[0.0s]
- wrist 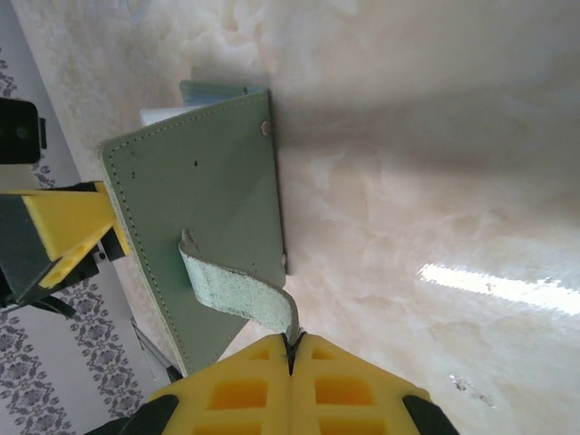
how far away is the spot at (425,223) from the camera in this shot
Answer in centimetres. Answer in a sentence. It's about 12.5 cm away.
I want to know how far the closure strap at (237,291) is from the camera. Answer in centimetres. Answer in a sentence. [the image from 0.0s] It's about 11.2 cm away.
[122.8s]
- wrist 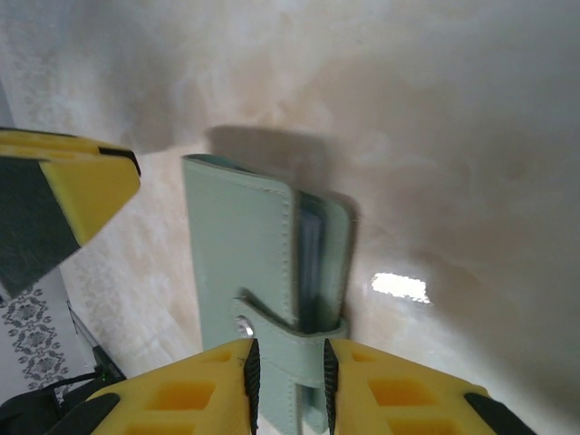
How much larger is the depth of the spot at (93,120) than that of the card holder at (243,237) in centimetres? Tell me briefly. By about 15.0 cm.
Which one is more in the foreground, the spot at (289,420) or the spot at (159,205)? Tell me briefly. Should be the spot at (289,420).
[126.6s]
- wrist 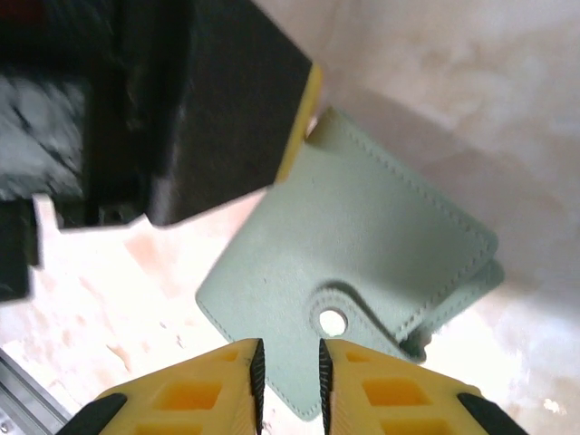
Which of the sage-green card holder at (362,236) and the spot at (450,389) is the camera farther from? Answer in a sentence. I think the sage-green card holder at (362,236).
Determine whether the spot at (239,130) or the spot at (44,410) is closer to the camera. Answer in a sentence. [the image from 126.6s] The spot at (239,130) sits closer.
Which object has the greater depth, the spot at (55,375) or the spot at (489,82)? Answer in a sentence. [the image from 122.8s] My answer is the spot at (55,375).
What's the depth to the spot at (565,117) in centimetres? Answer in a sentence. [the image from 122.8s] That's 6.5 cm.
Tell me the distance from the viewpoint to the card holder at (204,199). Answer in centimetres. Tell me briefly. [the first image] 13.5 cm from the camera.
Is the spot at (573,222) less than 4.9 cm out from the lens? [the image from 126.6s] no
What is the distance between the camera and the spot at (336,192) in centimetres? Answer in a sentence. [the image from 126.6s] The camera is 12.1 cm from the spot at (336,192).
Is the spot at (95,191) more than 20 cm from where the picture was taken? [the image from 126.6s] no
